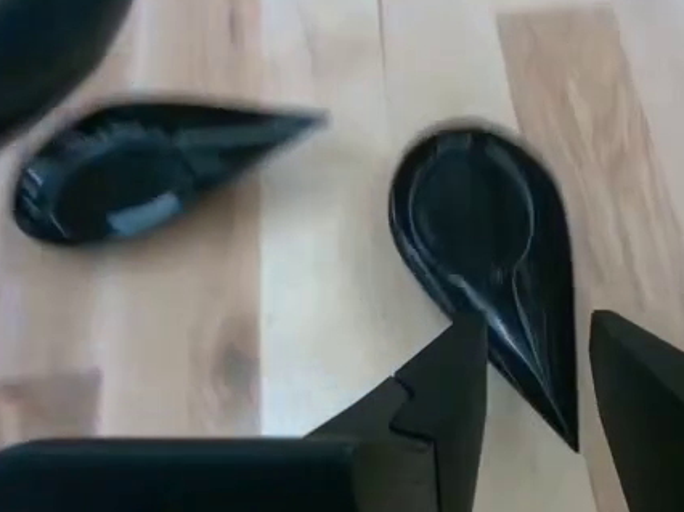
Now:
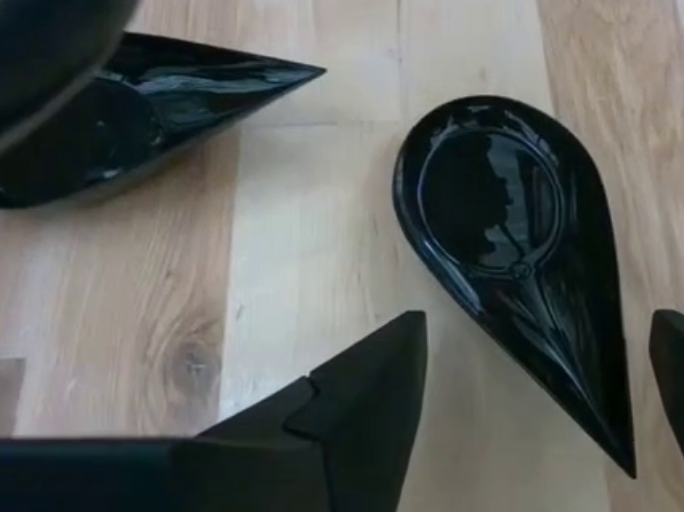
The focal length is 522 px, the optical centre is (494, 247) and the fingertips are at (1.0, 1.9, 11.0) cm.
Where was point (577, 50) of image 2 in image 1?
[536, 81]
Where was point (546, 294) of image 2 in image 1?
[514, 293]
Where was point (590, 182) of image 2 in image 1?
[549, 197]
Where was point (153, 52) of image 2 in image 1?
[181, 114]
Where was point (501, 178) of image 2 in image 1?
[477, 198]
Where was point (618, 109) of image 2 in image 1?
[574, 129]
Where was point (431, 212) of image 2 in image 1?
[420, 230]
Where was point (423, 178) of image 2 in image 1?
[411, 202]
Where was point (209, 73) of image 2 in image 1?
[230, 129]
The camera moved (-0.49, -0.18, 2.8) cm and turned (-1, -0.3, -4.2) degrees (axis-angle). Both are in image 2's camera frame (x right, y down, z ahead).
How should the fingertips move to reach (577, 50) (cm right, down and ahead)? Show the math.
Same point in image 1: (536, 81)
Lens distortion: small
With the camera's turn undone = (536, 81) rotated by (1, 0.3, 4.2) degrees = (551, 74)
Shift in x = 551 - 577 = -26 px
Pixels from centre = 551 - 494 = 57 px
Depth = (focal length × move right - pixels from centre × move ahead) / shift = (522 × (-0.49) - 57 × 2.8) / (-26) = (-255.78 - 159.6) / (-26) = -415.38 / (-26) = 16.0 cm
Right of the camera = (x - centre x) × depth / focal length = (577 - 494) × 16.0 / 522 = 2.5 cm
Down from the camera = (y - centre y) × depth / focal length = (50 - 247) × 16.0 / 522 = -6.0 cm
Offset = (right, down, depth) - fingertips = (2.5, -6.0, 16.0) - (1.0, 1.9, 11.0) = (1.5, -7.9, 5.0) cm
If I closed now, would that point be between the fingertips? no
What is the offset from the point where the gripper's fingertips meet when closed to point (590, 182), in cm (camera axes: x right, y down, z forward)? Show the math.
Same point in image 1: (549, 197)
Lens distortion: small
With the camera's turn undone = (549, 197) rotated by (1, 0.3, 4.2) degrees = (556, 192)
Shift in x = 556 - 590 = -34 px
Pixels from centre = 556 - 494 = 62 px
Depth = (focal length × move right - pixels from centre × move ahead) / shift = (522 × (-0.49) - 62 × 2.8) / (-34) = (-255.78 - 173.6) / (-34) = -429.38 / (-34) = 12.6 cm
Right of the camera = (x - centre x) × depth / focal length = (590 - 494) × 12.6 / 522 = 2.3 cm
Down from the camera = (y - centre y) × depth / focal length = (182 - 247) × 12.6 / 522 = -1.6 cm
Offset = (right, down, depth) - fingertips = (2.3, -1.6, 12.6) - (1.0, 1.9, 11.0) = (1.3, -3.5, 1.6) cm
If I closed now, would that point be between the fingertips? no
